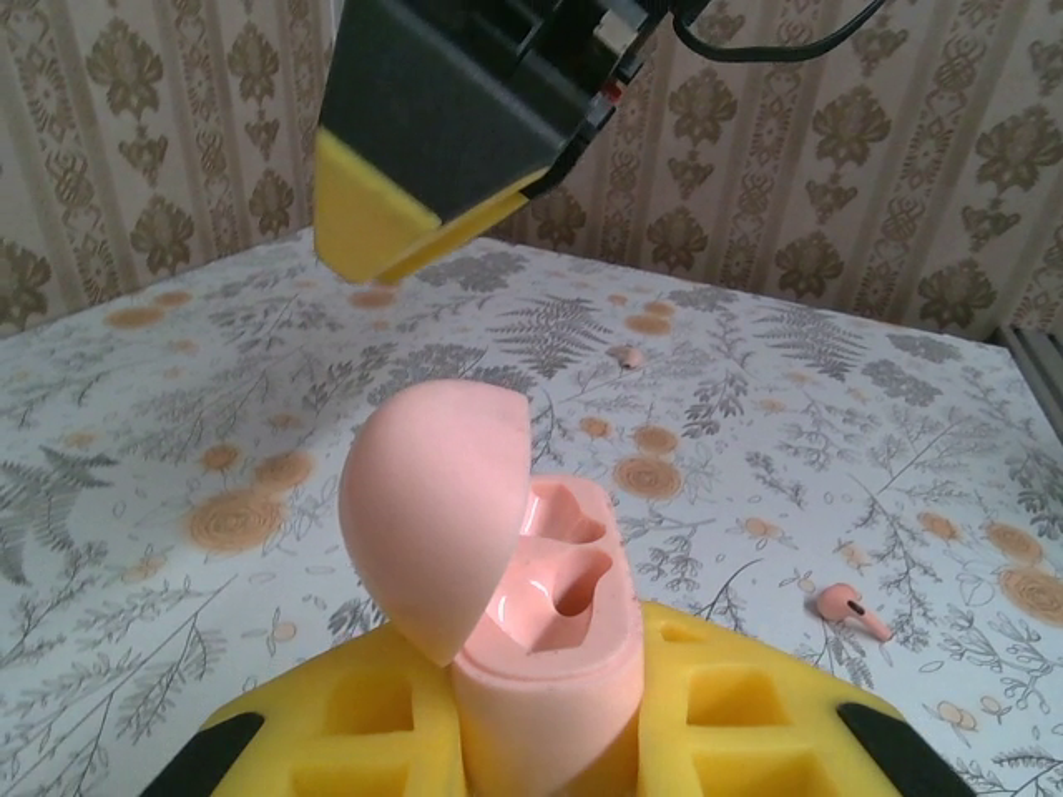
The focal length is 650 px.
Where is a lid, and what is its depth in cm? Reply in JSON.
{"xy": [437, 472], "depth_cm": 6.3}
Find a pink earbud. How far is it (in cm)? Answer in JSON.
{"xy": [839, 601], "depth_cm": 28.7}
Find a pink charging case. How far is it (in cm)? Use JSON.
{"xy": [492, 563], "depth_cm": 6.0}
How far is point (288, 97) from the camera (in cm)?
68.7
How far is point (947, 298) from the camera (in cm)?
63.9
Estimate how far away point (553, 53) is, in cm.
16.4
